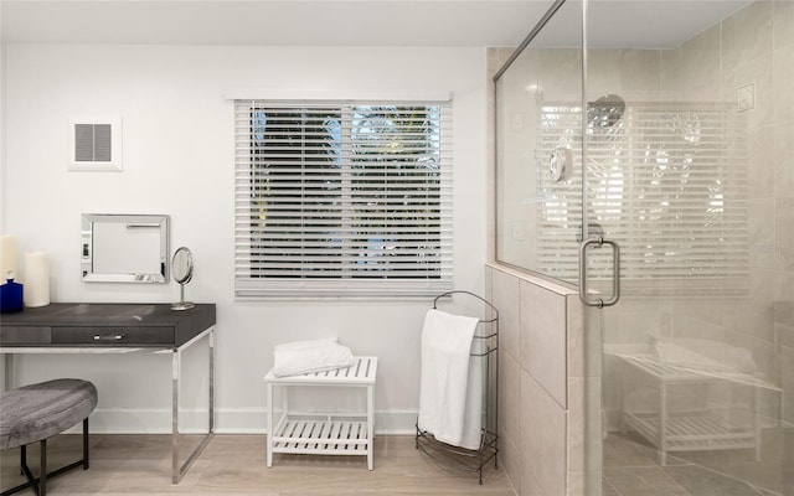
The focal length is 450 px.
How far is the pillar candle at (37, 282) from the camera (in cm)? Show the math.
Edge pixels: (36, 251), (36, 307)
Real size ~ 33.0 cm
Size in the image = 307 - 251 = 56 px
Distance from the camera = focal length * real size / size in the image = 450 * 33.0 / 56 = 265.2 cm
